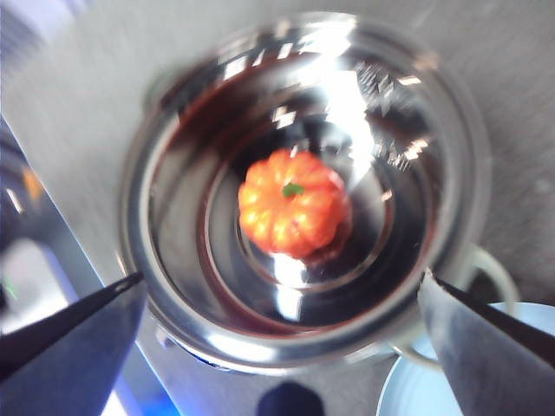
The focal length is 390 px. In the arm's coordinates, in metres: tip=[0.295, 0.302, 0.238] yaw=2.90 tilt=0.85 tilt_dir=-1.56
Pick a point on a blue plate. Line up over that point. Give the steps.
Blue plate: pixel (414, 390)
Spot straight below the gripper: (327, 324)
Error right in the picture ~ 0.045 m
Error up in the picture ~ -0.030 m
Picture right, in the arm's axes = (cos(yaw), sin(yaw)) = (cos(2.90), sin(2.90)) = (-0.971, 0.239)
Picture up, in the arm's axes = (-sin(yaw), cos(yaw)) = (-0.239, -0.971)
Move = error right * picture right + error up * picture up = 0.045 * (-0.971, 0.239) + (-0.030) * (-0.239, -0.971) = (-0.037, 0.040) m
Goal = tip + move = (0.295, 0.302) + (-0.037, 0.040) = (0.258, 0.342) m
Length of the move = sqrt((-0.037)**2 + 0.040**2) = 0.054 m
Already lined up (within 0.02 m)? 0.054 >= 0.02, so no
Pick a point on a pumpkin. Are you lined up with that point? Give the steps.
Pumpkin: pixel (293, 208)
Spot straight below the gripper: (327, 324)
Error right in the picture ~ -0.023 m
Error up in the picture ~ 0.082 m
Picture right, in the arm's axes = (cos(yaw), sin(yaw)) = (cos(2.90), sin(2.90)) = (-0.971, 0.239)
Picture up, in the arm's axes = (-sin(yaw), cos(yaw)) = (-0.239, -0.971)
Move = error right * picture right + error up * picture up = -0.023 * (-0.971, 0.239) + 0.082 * (-0.239, -0.971) = (0.003, -0.085) m
Goal = tip + move = (0.295, 0.302) + (0.003, -0.085) = (0.298, 0.217) m
Length of the move = sqrt(0.003**2 + (-0.085)**2) = 0.085 m
Lined up (within 0.02 m)? 0.085 >= 0.02, so no
